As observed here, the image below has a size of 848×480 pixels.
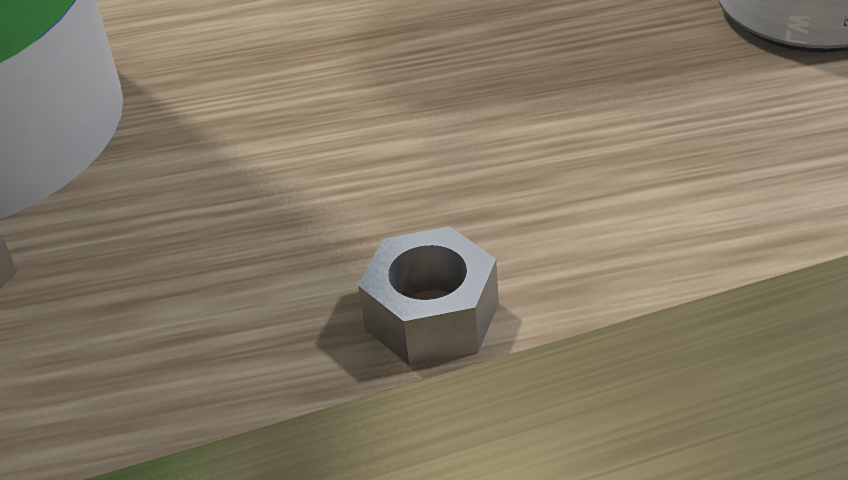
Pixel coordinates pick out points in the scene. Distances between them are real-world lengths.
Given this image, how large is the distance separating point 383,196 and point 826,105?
11.3cm

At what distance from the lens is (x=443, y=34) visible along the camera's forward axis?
1.195 feet

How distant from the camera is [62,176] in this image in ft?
1.068

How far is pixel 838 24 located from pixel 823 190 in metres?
0.054

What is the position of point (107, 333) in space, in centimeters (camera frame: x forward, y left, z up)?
(28.8, 7.0, -2.1)

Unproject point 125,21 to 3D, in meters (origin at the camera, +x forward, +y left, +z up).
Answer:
(0.382, 0.087, 0.064)

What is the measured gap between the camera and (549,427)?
0.243m

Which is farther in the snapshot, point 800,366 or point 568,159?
point 568,159

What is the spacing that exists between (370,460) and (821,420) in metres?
0.083

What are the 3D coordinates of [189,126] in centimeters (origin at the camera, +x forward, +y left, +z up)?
(34.2, 6.1, 3.0)

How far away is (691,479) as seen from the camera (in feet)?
0.761

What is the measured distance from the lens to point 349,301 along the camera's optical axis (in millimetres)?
289

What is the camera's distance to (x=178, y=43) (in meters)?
0.371

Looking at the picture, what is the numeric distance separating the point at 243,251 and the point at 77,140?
5.7cm

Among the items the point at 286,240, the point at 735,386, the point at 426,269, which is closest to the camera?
the point at 735,386

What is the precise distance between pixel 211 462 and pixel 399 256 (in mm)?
62

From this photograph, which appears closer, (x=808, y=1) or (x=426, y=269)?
(x=426, y=269)

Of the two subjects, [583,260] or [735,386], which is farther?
[583,260]

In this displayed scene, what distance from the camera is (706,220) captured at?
0.299m

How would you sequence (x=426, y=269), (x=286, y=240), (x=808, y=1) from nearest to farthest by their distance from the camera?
(x=426, y=269), (x=286, y=240), (x=808, y=1)

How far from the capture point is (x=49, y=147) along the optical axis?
31.9cm

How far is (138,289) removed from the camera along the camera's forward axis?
0.297 m

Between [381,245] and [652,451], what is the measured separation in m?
0.077
